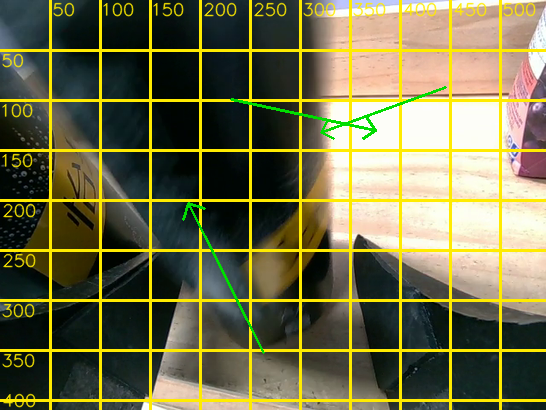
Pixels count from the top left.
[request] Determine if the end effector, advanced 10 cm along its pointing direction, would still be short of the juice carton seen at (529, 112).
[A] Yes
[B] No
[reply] [B] No
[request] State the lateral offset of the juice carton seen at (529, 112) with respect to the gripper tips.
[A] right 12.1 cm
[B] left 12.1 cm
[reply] [A] right 12.1 cm
